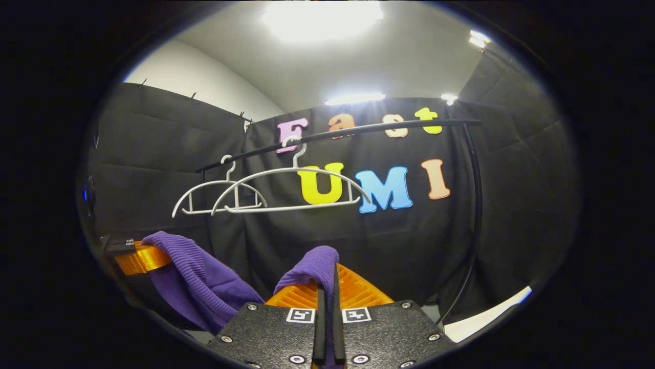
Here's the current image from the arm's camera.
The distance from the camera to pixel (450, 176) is 0.887 m.
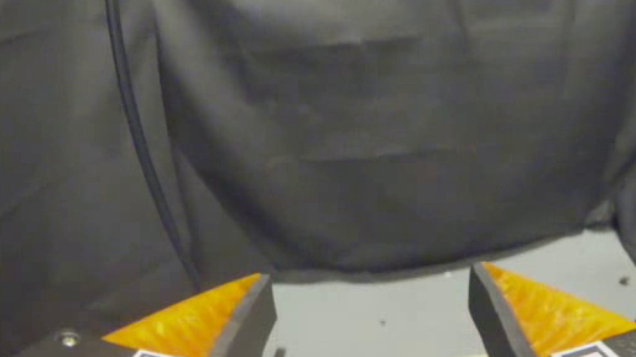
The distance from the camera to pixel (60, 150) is 0.853 m.
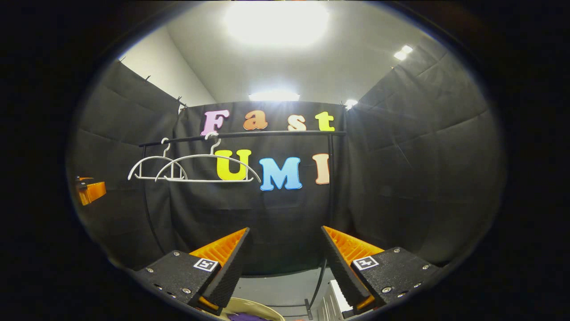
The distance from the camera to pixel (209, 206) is 0.967 m.
